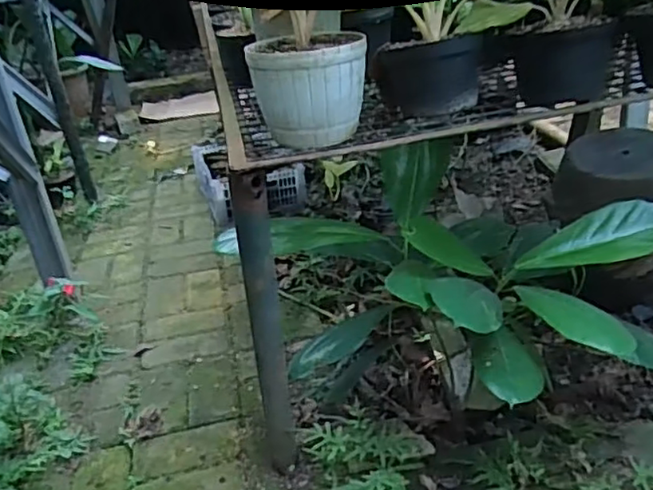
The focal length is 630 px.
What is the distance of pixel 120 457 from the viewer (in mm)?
1172

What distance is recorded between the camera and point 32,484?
112.5 cm

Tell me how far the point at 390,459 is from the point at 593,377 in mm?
462

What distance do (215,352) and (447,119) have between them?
2.631 feet

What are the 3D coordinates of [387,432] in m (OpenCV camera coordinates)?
(0.105, 0.322, 1.073)

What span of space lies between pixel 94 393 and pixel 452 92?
96.2 centimetres

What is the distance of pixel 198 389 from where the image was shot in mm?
1301

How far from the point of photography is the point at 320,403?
47.56 inches

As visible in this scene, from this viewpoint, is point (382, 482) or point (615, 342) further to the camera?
point (382, 482)

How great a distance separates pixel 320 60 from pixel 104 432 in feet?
2.85

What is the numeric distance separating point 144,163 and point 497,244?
179.1 centimetres

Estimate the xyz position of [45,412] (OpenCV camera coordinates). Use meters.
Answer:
(-0.570, 0.340, 1.273)

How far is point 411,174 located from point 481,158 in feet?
4.01

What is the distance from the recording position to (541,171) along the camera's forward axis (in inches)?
82.84

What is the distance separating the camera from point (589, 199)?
127.1 cm

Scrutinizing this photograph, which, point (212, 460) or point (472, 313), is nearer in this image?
point (472, 313)

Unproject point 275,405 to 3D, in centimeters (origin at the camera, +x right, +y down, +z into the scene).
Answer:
(-8.2, 25.4, 99.5)

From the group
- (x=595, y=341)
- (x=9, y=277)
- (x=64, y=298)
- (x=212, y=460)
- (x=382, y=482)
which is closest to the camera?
(x=595, y=341)

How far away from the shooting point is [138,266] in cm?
179.2

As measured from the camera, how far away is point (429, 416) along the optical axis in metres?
1.21

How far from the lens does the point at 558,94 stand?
89.0 centimetres

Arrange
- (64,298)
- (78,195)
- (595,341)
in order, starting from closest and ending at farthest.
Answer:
(595,341) < (64,298) < (78,195)

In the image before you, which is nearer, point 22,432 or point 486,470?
point 486,470
